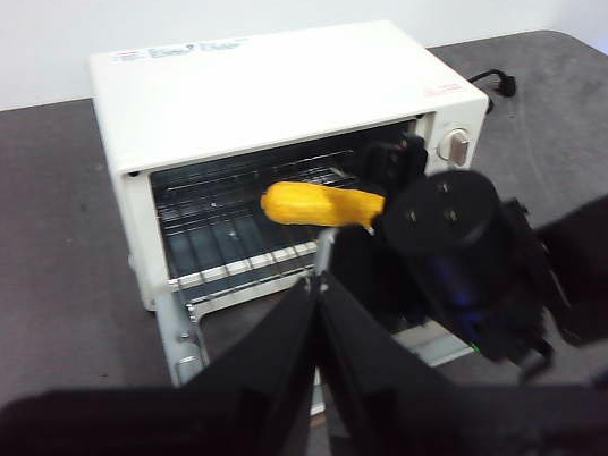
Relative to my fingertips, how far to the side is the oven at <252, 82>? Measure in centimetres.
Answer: 6.3 centimetres to the left
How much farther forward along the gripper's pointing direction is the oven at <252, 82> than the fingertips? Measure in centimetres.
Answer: 39.7 centimetres
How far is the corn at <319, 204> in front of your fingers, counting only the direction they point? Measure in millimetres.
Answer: 333 millimetres
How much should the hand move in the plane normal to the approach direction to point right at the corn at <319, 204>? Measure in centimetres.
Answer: 0.2 centimetres to the right, then 11.3 centimetres down
